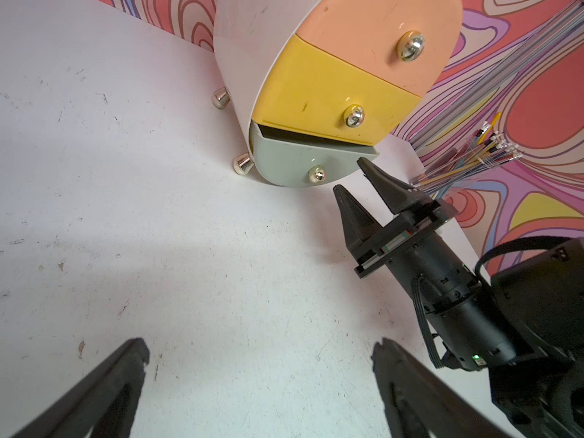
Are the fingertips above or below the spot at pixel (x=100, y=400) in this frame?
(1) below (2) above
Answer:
(2) above
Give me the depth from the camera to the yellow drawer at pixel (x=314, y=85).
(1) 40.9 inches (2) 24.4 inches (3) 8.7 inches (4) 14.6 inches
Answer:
(3) 8.7 inches
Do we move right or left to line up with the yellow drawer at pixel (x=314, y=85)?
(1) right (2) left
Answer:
(1) right
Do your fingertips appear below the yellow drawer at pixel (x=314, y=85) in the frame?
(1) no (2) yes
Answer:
(2) yes
